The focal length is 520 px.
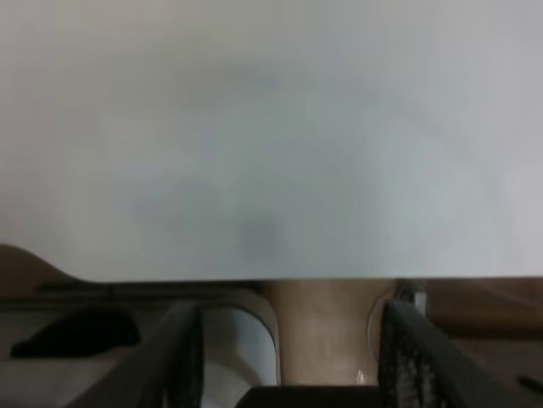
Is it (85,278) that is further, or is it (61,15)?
(85,278)

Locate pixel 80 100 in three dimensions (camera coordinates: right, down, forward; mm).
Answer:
(-109, -59, 295)

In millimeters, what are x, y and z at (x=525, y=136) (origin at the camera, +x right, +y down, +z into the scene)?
(142, -39, 294)

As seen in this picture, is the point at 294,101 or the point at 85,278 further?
the point at 85,278

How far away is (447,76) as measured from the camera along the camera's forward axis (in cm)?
28.0

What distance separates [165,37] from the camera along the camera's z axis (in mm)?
286

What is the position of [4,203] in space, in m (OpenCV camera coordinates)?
(-0.159, -0.001, 0.310)

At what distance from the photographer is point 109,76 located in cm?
29.1

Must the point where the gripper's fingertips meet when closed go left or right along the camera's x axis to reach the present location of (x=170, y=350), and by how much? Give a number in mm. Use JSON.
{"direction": "left", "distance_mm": 21}

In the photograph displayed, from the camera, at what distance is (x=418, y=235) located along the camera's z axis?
12.06 inches

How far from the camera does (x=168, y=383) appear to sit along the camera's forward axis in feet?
0.302

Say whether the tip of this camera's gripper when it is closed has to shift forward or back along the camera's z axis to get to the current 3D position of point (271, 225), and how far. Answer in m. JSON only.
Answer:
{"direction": "forward", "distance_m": 0.188}

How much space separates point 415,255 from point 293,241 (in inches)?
2.86

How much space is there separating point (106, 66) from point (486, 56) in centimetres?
20.7

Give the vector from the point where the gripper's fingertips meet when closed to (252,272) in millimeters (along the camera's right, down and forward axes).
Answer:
(-15, 11, 193)

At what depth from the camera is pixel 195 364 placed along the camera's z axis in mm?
116

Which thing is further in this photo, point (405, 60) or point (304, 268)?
point (304, 268)

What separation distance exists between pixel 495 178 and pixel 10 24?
0.940 feet

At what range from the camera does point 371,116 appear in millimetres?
287

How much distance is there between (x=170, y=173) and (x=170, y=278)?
64mm

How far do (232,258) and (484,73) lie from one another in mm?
175

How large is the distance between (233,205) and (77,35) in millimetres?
128

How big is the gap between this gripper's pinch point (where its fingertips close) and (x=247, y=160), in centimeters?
18.9

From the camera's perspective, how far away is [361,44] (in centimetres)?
27.9

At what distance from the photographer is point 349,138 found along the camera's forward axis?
29.2cm
